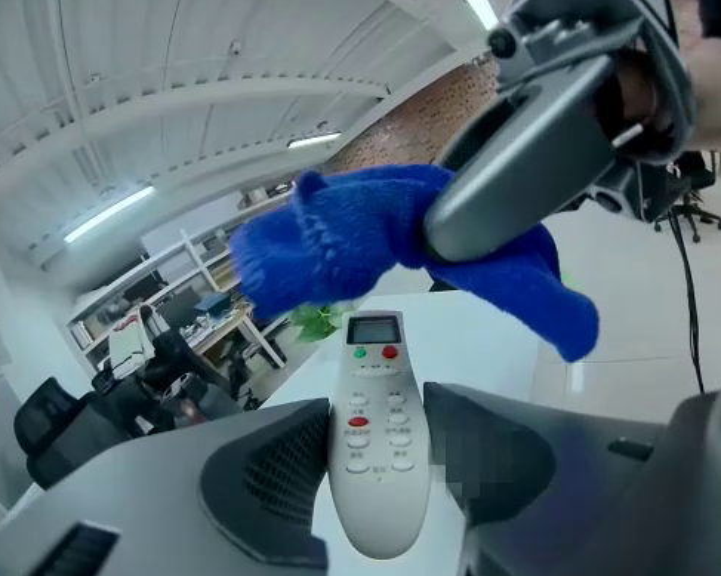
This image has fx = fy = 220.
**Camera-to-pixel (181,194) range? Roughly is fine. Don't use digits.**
Nine feet

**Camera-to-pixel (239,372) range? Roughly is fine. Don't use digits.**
Five feet

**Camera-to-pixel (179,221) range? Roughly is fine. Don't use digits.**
Twelve feet

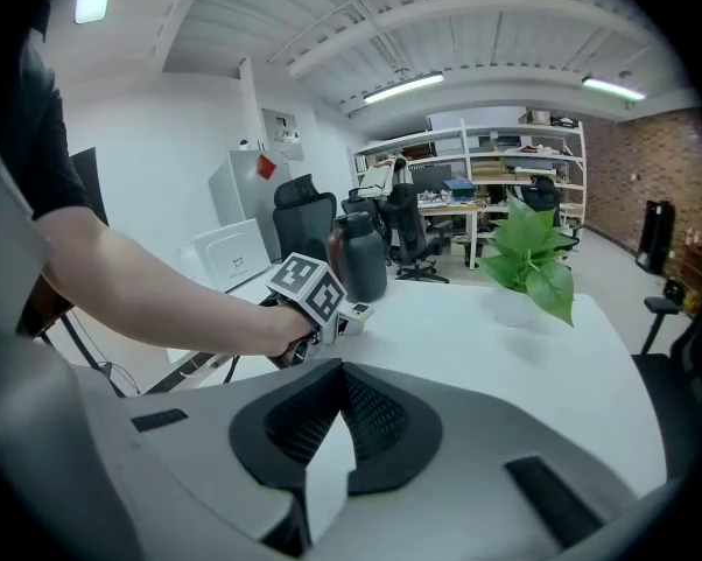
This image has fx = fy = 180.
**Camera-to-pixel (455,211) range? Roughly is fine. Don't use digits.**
Six feet

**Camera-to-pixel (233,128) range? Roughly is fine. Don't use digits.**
Four feet

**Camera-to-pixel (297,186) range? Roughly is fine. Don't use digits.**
Three feet

